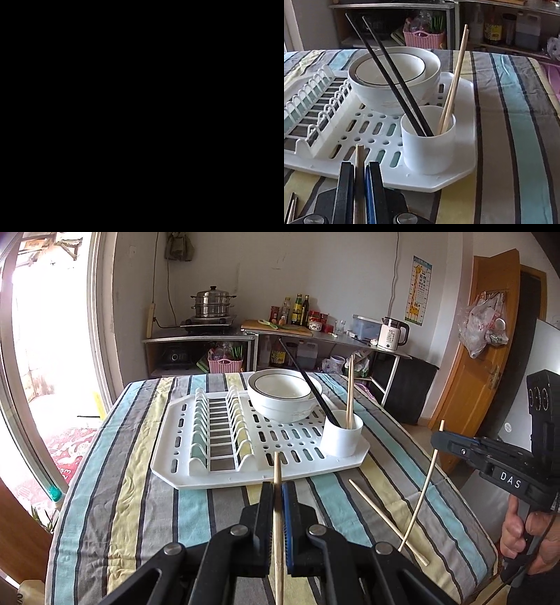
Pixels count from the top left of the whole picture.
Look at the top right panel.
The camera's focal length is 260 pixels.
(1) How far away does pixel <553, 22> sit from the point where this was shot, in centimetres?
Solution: around 141.7 cm
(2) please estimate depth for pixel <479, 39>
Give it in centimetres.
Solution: around 153.1 cm
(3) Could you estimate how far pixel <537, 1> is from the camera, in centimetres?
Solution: around 118.1 cm
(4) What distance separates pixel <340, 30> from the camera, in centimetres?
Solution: around 148.9 cm
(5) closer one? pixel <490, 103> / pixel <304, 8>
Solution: pixel <490, 103>
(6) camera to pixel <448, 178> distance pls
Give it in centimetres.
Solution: around 30.5 cm
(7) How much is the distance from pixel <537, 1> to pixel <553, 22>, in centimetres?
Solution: around 32.6 cm
